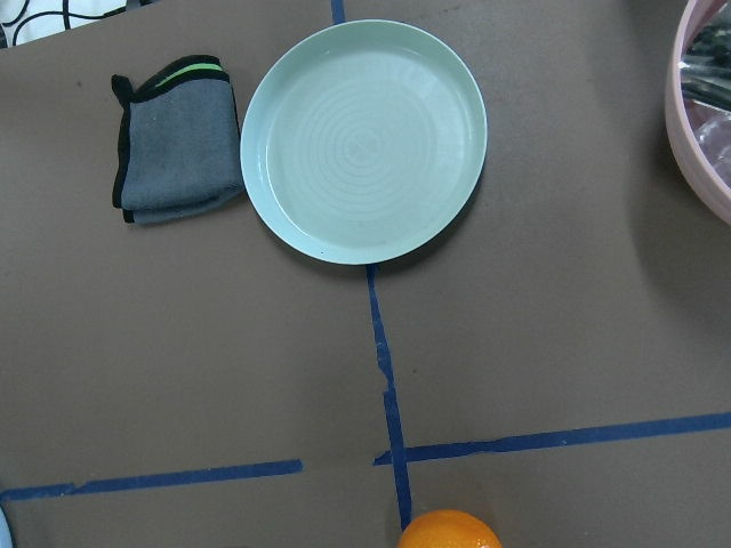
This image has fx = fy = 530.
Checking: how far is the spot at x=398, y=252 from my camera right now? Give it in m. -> 0.379 m.
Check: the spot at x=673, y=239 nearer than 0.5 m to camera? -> Yes.
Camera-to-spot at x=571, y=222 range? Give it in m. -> 0.371 m.
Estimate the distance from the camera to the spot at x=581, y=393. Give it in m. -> 0.358 m.
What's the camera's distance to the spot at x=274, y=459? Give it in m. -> 0.397 m.
